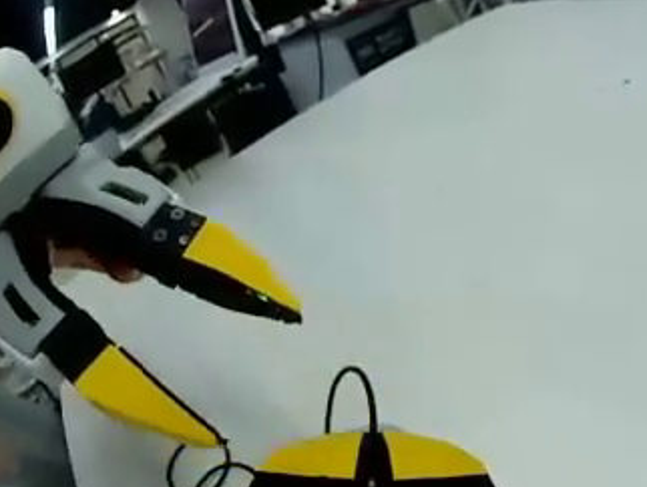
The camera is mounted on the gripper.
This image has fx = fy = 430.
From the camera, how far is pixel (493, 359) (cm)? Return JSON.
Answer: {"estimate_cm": 18.7}
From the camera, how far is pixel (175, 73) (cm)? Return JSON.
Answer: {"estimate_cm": 458.8}
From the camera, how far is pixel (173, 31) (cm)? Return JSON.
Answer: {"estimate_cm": 471.6}
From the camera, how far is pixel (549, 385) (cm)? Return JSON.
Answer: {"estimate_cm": 16.1}
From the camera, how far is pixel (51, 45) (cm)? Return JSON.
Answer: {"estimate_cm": 404.4}
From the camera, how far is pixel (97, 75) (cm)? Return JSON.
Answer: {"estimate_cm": 300.4}
